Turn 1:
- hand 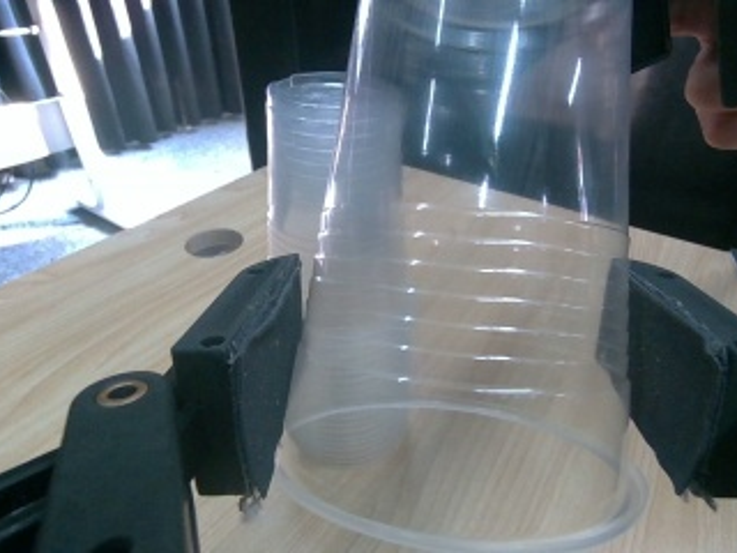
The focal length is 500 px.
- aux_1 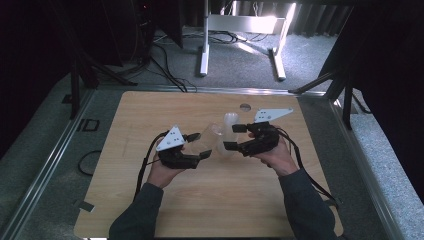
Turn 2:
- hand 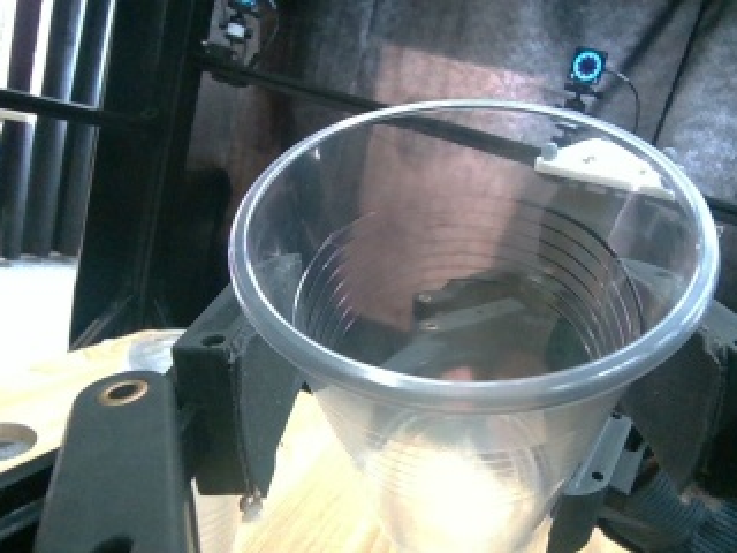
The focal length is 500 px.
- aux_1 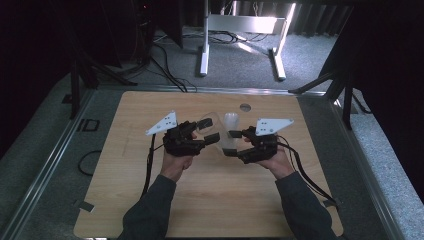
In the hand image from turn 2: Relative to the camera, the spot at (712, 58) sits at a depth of 106.5 cm.
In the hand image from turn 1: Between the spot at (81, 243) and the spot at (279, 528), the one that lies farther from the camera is the spot at (81, 243).
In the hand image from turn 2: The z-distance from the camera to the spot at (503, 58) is 123.8 cm.
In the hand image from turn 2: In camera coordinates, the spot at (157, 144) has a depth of 137.9 cm.
